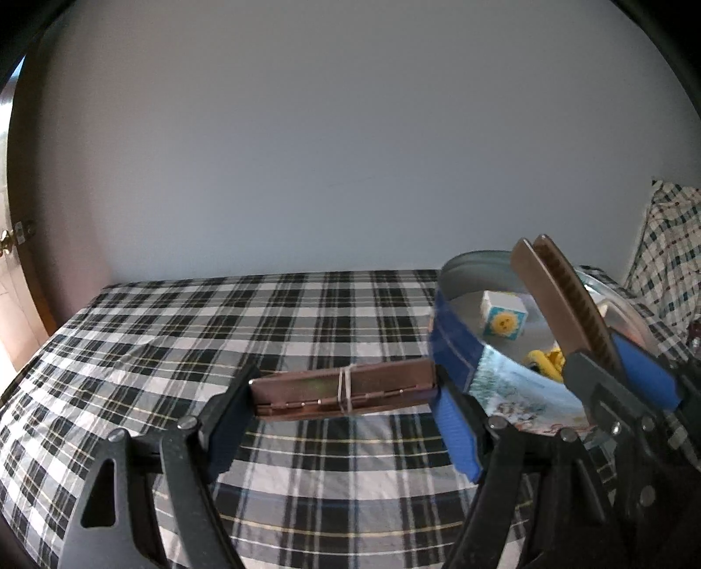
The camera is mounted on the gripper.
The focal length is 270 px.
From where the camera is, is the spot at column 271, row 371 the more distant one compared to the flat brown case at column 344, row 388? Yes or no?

yes

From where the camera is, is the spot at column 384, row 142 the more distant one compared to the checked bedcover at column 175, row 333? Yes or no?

yes

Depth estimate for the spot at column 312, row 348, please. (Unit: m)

0.266 meters or so.

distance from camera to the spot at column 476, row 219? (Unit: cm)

The spot at column 476, row 219 sits about 38.8 centimeters away.

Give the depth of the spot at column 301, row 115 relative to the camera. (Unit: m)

Maybe 0.315 meters.

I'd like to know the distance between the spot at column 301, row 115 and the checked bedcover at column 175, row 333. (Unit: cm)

approx 34.1 centimeters

